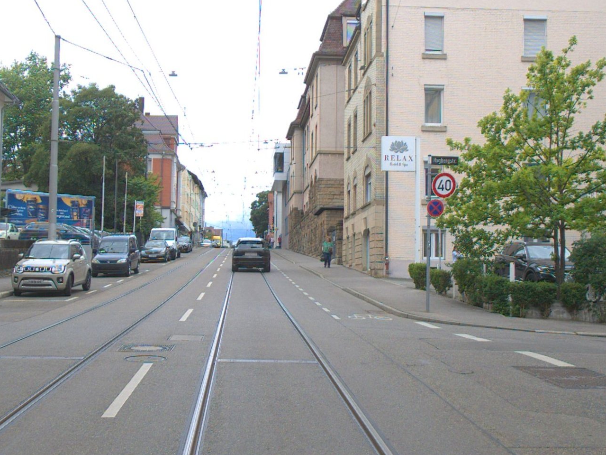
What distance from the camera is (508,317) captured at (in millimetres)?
17814

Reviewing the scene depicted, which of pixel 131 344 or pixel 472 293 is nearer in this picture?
pixel 131 344

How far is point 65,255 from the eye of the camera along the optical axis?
960 inches

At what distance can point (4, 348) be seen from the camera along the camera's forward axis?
10.7 m

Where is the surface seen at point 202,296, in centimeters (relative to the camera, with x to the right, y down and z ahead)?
(-300, 195, 2260)

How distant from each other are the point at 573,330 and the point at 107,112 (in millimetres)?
59800

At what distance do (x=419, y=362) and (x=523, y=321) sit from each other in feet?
25.5

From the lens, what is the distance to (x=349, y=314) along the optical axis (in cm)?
1814

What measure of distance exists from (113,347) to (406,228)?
25.2 meters

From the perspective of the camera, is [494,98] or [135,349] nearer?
[135,349]

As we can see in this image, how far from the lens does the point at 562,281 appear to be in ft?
68.3

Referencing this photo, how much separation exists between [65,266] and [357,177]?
2235cm

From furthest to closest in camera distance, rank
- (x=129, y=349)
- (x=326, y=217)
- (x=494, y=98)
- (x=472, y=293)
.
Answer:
(x=326, y=217) → (x=494, y=98) → (x=472, y=293) → (x=129, y=349)

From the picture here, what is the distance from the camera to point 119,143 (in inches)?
2820

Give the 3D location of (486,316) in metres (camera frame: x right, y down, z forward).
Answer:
(4.19, 1.94, 17.68)

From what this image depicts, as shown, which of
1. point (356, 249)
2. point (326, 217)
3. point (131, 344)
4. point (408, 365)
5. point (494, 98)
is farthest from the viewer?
point (326, 217)

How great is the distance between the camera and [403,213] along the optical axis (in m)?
35.2

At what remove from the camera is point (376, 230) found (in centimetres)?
3504

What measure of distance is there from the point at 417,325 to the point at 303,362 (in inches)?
253

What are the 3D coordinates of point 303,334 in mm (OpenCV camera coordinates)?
(6, 1750, 13122)

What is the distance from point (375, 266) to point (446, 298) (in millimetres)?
12371

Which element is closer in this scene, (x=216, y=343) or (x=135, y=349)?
(x=135, y=349)

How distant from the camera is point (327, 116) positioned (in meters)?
61.2
